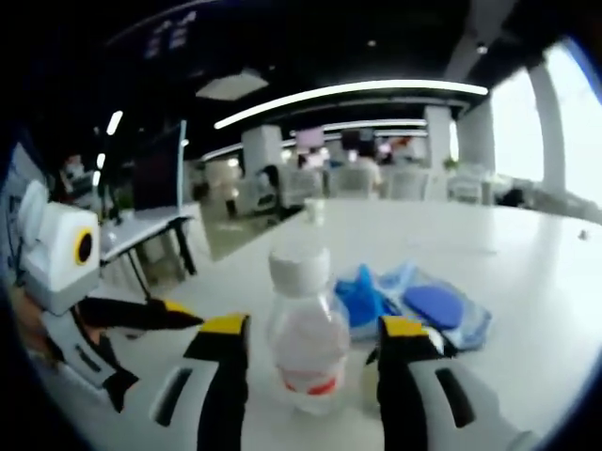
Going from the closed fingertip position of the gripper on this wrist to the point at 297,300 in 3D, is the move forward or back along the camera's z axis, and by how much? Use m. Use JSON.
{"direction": "back", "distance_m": 0.028}

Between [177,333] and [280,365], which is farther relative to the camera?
[177,333]

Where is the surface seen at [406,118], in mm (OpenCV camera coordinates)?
(2764, -3149, 4590)

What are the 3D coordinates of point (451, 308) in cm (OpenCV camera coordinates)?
(21.1, 11.8, 22.4)

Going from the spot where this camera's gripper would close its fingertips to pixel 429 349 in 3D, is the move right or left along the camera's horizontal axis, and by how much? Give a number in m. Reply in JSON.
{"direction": "right", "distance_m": 0.039}

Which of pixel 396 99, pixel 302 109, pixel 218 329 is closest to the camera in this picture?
pixel 218 329

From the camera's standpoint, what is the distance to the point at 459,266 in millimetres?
347

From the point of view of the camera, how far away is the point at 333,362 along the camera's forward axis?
0.10m

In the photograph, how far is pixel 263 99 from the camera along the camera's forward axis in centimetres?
368.4

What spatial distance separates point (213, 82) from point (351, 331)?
3.40m

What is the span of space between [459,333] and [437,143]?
226.64 inches

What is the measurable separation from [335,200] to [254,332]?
0.93 meters

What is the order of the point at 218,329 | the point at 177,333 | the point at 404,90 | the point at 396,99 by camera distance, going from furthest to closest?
the point at 396,99
the point at 404,90
the point at 177,333
the point at 218,329

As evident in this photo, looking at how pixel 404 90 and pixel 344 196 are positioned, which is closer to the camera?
pixel 344 196

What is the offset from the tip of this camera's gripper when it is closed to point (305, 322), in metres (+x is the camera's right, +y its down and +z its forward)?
(-0.014, -0.004, -0.027)

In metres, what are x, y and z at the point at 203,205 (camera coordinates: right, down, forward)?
(-2.845, -0.641, 4.812)

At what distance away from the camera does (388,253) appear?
1.511 ft

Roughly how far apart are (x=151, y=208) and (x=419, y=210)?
3.269 ft

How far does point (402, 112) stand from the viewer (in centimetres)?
458.5

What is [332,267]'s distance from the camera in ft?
1.40

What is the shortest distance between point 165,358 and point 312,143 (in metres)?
3.63

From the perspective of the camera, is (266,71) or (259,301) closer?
(259,301)

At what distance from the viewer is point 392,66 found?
2.47m

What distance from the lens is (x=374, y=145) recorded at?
303.5 cm

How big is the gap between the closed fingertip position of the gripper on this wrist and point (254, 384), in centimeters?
15.3

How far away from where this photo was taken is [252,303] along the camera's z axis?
1.081ft

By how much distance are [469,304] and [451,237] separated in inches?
13.04
